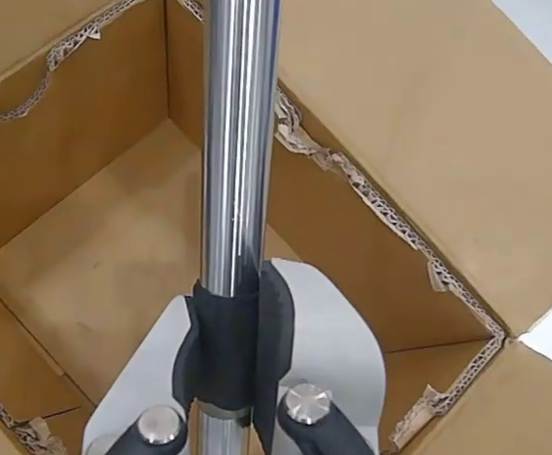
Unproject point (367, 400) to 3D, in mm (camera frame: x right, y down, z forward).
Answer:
(17, 34, 88)

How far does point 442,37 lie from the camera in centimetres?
30.0

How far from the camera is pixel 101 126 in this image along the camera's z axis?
0.364 meters

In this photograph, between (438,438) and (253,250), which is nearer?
(253,250)

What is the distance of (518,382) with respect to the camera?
0.853 feet

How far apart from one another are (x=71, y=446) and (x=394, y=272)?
226 millimetres

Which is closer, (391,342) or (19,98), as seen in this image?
(19,98)

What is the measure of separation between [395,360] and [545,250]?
0.504ft

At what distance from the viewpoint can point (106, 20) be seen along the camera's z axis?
28.8 cm

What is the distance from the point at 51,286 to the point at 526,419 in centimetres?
34.3

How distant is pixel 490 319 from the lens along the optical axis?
279mm

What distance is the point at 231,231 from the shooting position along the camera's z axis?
0.355 ft

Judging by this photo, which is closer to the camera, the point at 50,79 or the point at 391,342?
the point at 50,79

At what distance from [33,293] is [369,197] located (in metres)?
0.272

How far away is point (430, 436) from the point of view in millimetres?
246

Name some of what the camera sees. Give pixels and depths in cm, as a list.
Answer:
- shiny metal rod (242, 53): 9.7 cm

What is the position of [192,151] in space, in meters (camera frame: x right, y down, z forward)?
(-0.076, -0.064, 0.428)

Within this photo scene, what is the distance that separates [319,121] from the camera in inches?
11.36
